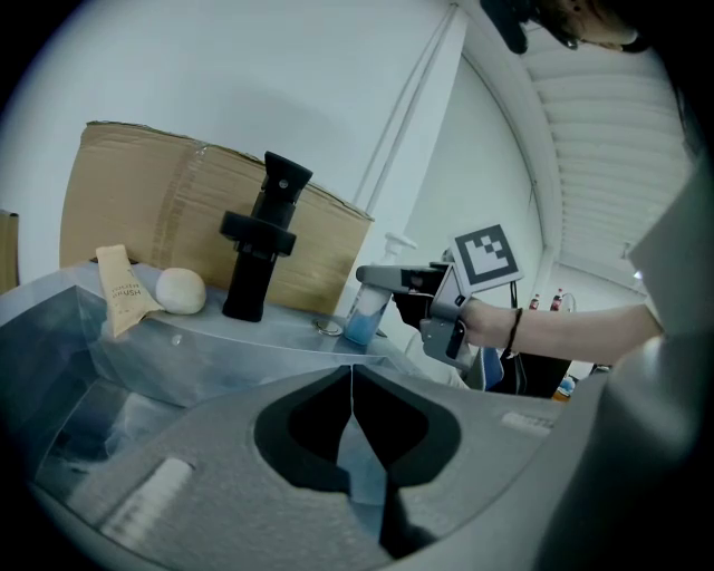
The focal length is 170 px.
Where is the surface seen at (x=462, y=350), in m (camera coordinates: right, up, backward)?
(0.121, -0.075, -0.164)

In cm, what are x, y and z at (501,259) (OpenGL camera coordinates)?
(13.6, 2.3, -12.7)

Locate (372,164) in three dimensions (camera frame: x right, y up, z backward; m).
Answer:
(0.035, 0.238, -0.294)

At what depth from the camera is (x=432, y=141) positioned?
0.309 meters

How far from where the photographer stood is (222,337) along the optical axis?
0.438 ft

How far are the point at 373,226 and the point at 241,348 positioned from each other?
11.20 inches

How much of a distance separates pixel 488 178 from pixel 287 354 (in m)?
1.280

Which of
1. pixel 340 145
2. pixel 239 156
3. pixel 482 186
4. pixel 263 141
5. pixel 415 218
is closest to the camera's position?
pixel 239 156

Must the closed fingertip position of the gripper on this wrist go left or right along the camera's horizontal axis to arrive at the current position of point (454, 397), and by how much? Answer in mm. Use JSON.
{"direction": "right", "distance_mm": 36}

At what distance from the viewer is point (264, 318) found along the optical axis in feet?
0.664

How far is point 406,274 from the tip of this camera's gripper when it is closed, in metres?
0.106

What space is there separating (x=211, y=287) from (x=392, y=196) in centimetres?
35.6

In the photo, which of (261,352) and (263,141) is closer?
(261,352)

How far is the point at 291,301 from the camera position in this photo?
0.891 feet

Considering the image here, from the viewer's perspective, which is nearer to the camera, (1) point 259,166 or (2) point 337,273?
(1) point 259,166

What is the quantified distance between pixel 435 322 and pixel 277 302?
0.234 m

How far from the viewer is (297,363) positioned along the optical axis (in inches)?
6.90

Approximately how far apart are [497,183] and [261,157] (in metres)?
1.319

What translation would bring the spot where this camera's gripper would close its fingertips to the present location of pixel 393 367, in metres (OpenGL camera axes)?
(0.047, -0.066, -0.113)

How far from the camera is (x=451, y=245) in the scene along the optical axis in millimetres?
152

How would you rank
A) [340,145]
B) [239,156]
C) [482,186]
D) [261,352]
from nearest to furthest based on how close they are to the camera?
[261,352] → [239,156] → [340,145] → [482,186]

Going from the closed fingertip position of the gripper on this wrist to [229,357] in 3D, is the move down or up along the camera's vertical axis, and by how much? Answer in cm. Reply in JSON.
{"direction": "down", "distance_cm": 2.1}

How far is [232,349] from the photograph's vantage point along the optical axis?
0.140 metres

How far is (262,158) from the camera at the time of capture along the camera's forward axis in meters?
0.221

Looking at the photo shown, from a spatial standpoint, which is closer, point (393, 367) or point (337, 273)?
point (393, 367)

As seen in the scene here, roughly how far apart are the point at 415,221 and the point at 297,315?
579 millimetres

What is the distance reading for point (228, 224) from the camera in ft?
0.220
